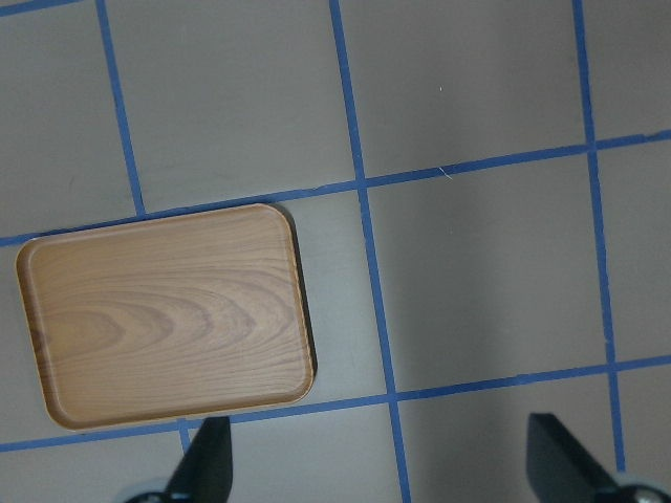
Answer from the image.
how far sideways is the tray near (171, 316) from the tool tip
20.2 centimetres left
With 85 centimetres more along my pointing direction, would I still be short of the tray?
nope
